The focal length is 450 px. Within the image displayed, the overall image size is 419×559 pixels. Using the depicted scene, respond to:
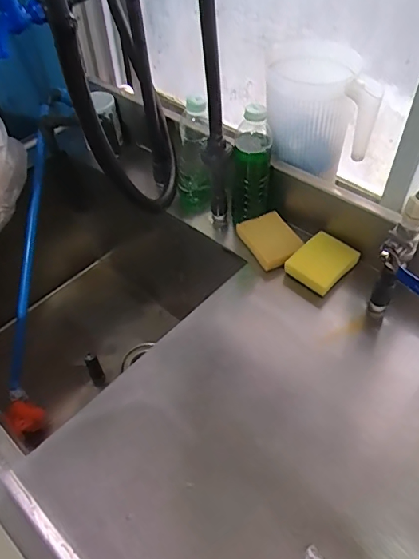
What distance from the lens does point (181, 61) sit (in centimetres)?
103.7

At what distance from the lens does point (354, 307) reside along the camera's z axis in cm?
69.8

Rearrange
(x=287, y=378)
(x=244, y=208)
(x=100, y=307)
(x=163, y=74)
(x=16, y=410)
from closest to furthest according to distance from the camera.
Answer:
(x=287, y=378) < (x=244, y=208) < (x=16, y=410) < (x=163, y=74) < (x=100, y=307)

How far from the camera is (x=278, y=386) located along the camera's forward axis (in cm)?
59.9

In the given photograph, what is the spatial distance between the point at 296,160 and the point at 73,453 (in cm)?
55.3

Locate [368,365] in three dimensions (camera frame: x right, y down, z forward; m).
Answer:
(0.234, 0.126, 0.657)

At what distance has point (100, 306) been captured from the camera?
1173 millimetres

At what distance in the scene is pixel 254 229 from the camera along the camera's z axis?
75.4 cm

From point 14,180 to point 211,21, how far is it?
0.564 m

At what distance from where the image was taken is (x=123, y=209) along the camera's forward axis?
118.1 centimetres

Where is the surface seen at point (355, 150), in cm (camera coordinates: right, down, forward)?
(22.5, -19.9, 68.7)

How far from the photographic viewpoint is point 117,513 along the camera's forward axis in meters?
0.500

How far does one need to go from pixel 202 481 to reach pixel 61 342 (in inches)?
28.86

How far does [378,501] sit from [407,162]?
470 millimetres

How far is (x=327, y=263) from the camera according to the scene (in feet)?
2.259

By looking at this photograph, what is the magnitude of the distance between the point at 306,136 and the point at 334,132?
0.143 feet

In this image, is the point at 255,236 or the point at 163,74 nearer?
the point at 255,236

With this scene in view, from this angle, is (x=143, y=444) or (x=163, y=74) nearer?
(x=143, y=444)

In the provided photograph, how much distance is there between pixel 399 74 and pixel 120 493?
0.682m

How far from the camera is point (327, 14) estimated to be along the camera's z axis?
0.687m

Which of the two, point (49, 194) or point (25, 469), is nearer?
point (25, 469)

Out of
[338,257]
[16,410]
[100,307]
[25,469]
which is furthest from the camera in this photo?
[100,307]

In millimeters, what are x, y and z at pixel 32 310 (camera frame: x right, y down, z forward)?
(-455, 79, 1145)
